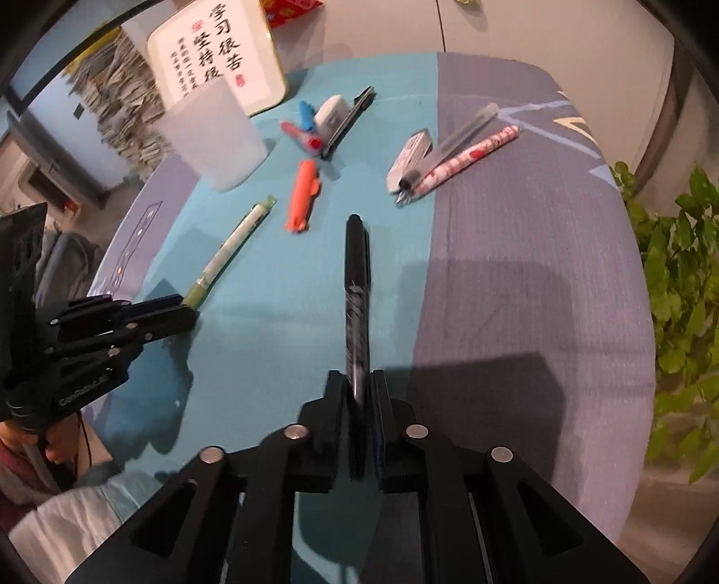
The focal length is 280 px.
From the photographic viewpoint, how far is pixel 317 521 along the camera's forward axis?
0.105m

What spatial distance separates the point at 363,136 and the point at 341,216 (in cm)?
9.4

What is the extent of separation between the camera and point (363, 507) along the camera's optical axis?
10.4 cm

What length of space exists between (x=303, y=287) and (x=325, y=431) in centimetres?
9.6

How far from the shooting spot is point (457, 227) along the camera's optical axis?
0.487ft

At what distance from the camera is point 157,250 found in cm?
22.4

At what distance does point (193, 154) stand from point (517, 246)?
0.839ft

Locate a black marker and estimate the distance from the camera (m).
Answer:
[357,287], 0.139 m

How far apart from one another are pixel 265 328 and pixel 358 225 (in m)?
0.080

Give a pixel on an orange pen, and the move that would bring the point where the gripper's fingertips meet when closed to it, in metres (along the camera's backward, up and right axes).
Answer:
[303,202], offset (-0.047, 0.107, -0.038)

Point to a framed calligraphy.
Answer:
(220,54)

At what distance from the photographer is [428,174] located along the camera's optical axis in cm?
15.8

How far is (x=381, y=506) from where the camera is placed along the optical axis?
10.3cm

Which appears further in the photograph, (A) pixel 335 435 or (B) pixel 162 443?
(B) pixel 162 443

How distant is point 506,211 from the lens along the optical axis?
144 mm

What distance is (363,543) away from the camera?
0.313 feet

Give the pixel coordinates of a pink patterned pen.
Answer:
[468, 156]

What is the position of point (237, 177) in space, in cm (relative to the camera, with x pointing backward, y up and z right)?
(-21.7, 11.9, -11.0)

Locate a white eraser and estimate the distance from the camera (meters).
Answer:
(331, 114), 0.199 meters

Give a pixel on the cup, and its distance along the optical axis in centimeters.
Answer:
[216,140], 17.8 centimeters

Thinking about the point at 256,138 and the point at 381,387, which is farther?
the point at 256,138

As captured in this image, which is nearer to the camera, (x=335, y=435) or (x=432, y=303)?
(x=335, y=435)

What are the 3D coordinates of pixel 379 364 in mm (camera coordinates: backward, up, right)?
(-130, -27, 11)
